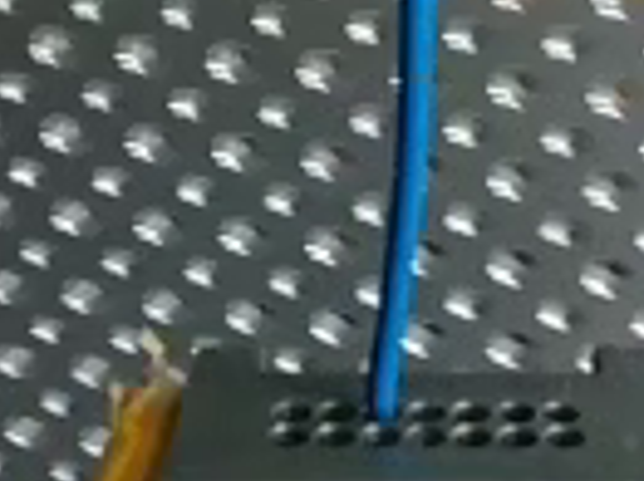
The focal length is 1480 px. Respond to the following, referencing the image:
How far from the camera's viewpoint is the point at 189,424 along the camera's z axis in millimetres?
124

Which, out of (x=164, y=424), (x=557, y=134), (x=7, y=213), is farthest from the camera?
(x=7, y=213)

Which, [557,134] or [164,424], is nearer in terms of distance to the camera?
[164,424]

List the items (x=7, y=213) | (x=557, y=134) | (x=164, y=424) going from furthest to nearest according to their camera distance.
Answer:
(x=7, y=213)
(x=557, y=134)
(x=164, y=424)

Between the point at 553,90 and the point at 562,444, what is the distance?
0.180 meters

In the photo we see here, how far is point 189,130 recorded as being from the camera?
319 mm

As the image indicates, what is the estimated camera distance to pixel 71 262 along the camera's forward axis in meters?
0.342

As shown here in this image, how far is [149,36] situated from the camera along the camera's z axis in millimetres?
313

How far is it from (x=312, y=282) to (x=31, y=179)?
0.068 meters

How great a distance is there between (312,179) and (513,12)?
0.058m

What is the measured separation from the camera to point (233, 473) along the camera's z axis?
11.7 centimetres

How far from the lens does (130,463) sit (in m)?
0.127

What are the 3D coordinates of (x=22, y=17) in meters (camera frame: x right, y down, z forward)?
(-0.064, -0.048, 0.319)

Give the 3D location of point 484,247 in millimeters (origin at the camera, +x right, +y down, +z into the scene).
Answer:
(34, 2, 311)

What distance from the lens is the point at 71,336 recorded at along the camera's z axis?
0.352 m

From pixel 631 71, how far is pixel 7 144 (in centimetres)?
13.9

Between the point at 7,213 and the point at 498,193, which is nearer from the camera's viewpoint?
the point at 498,193

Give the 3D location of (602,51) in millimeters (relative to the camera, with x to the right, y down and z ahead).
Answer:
(55, -37, 286)

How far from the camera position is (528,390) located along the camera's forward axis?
12.5cm

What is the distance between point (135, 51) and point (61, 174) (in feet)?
0.115

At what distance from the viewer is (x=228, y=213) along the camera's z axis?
1.067ft

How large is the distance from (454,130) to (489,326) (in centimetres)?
4.5
